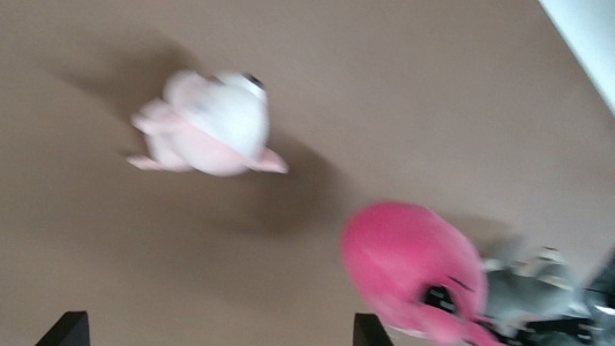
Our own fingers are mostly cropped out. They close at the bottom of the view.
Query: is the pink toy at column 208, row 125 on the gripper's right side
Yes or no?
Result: no
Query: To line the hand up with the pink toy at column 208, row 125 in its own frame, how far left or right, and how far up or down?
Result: 30 mm to the left / 82 mm up
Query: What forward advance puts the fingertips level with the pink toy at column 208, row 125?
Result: around 277 mm
